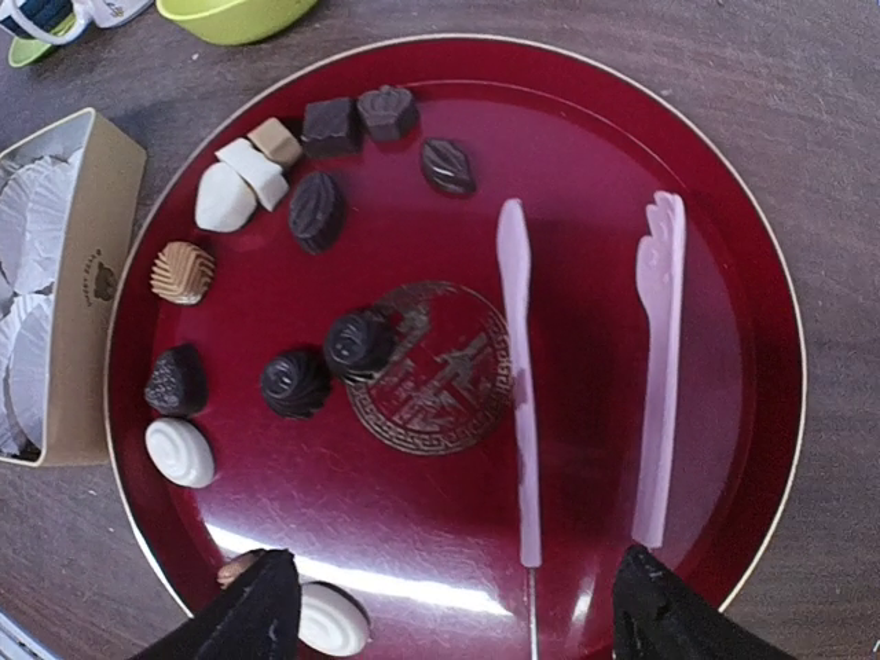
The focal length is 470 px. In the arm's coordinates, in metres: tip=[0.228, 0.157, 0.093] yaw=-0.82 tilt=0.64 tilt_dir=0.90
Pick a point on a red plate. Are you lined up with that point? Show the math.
Red plate: pixel (414, 532)
Going straight down, the gripper lands at: (478, 512)
Offset right in the picture ≈ -0.026 m
Offset up in the picture ≈ -0.009 m
Picture right, in the arm's axes = (cos(yaw), sin(yaw)) = (cos(-0.82), sin(-0.82)) = (0.682, -0.731)
Picture up, in the arm's axes = (-sin(yaw), cos(yaw)) = (0.731, 0.682)
Move = offset right × picture right + offset up × picture up = -0.026 × (0.682, -0.731) + (-0.009) × (0.731, 0.682) = (-0.024, 0.013) m
New position = tip + move = (0.228, 0.157) + (-0.024, 0.013) = (0.204, 0.170) m
Distance to move = √((-0.024)² + 0.013²) = 0.027 m
Lined up (within 0.02 m)? 0.027 ≥ 0.02, so no
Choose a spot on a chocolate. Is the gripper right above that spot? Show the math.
Chocolate: pixel (389, 110)
Going straight down, the gripper lands at: (478, 512)
Offset right in the picture ≈ -0.033 m
Offset up in the picture ≈ 0.172 m
Picture right, in the arm's axes = (cos(yaw), sin(yaw)) = (cos(-0.82), sin(-0.82)) = (0.682, -0.731)
Picture up, in the arm's axes = (-sin(yaw), cos(yaw)) = (0.731, 0.682)
Move = offset right × picture right + offset up × picture up = -0.033 × (0.682, -0.731) + 0.172 × (0.731, 0.682) = (0.103, 0.141) m
New position = tip + move = (0.228, 0.157) + (0.103, 0.141) = (0.331, 0.298) m
Distance to move = √(0.103² + 0.141²) = 0.175 m
Lined up (within 0.02 m)? 0.175 ≥ 0.02, so no
